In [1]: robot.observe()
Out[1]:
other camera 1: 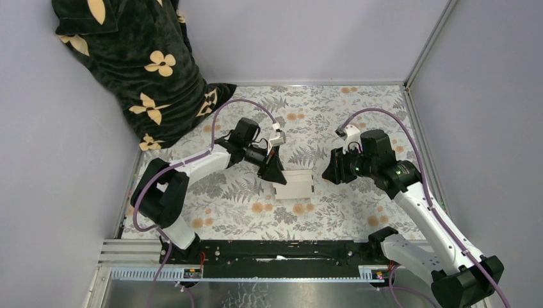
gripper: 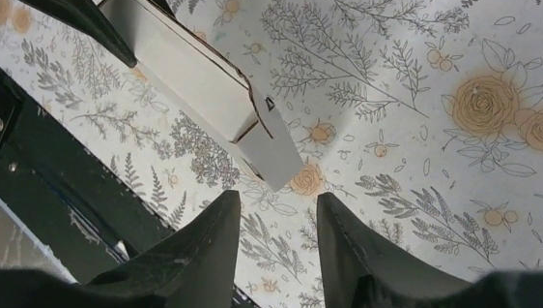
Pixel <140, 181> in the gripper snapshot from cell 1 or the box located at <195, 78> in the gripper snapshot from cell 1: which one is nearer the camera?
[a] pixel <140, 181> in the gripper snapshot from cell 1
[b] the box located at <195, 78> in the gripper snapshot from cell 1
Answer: [b]
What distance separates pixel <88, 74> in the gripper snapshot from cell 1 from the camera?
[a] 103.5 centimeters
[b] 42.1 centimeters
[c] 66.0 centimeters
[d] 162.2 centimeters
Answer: [b]
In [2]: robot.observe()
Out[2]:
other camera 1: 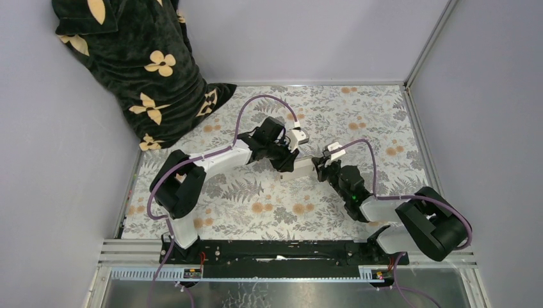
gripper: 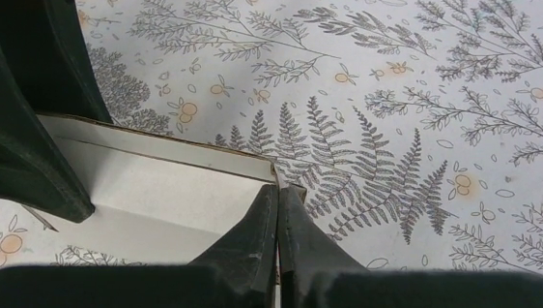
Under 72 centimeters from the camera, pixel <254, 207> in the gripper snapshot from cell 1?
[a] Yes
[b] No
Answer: [a]
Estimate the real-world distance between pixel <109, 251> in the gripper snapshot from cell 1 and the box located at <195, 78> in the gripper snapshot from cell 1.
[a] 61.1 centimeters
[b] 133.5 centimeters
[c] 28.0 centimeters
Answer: [c]
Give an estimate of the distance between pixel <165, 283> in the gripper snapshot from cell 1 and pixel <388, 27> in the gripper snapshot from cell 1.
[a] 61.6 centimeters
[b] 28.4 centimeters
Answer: [b]
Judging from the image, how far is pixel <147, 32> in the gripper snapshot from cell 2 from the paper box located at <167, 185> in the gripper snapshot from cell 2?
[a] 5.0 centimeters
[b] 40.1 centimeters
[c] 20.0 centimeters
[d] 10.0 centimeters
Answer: [c]
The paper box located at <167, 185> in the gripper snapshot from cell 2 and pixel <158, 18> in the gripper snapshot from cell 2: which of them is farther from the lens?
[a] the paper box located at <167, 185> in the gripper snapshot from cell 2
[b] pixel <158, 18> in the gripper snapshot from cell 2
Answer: [b]
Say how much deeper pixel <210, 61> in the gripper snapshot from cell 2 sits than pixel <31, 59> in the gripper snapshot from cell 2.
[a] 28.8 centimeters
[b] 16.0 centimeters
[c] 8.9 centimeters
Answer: [b]
